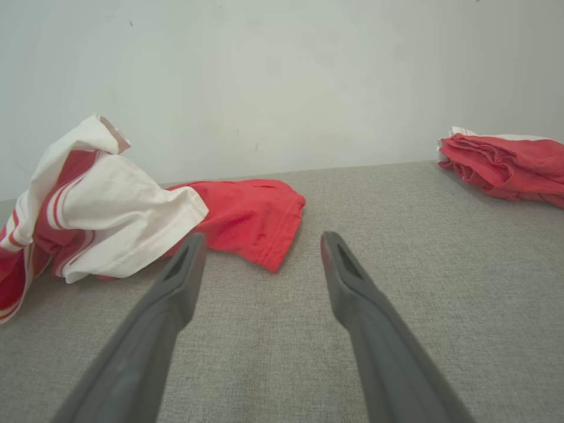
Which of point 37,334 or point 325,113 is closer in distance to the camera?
point 37,334

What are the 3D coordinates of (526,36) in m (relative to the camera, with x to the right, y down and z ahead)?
(0.401, -0.288, 0.479)

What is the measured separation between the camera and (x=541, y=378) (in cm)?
14.8

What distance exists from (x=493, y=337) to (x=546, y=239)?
13.0cm

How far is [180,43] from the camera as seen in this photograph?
1.720 feet

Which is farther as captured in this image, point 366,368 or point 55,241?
point 55,241

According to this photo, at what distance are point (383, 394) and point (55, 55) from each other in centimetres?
75.3

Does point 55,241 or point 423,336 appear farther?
point 55,241

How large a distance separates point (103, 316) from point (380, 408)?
9.00 inches

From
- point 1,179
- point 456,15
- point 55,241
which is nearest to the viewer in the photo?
point 55,241

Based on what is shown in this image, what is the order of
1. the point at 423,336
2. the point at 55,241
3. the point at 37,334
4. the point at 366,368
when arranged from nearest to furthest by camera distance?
1. the point at 366,368
2. the point at 423,336
3. the point at 37,334
4. the point at 55,241

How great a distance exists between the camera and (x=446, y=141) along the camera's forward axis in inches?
15.16

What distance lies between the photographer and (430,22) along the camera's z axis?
1.586 feet

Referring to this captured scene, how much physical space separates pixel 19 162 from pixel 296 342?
0.821 m

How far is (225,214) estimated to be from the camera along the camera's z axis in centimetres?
24.5

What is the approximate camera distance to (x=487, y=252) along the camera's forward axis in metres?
0.234

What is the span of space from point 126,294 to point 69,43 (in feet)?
1.840

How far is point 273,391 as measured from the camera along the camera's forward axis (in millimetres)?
157

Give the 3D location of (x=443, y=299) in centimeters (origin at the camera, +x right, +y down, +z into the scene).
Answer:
(11.3, 6.2, 19.8)

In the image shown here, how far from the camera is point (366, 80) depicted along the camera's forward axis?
530 millimetres

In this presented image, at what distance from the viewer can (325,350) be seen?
0.175m

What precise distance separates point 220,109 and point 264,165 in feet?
0.457

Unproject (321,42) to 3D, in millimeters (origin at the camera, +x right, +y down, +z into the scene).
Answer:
(67, -289, 509)
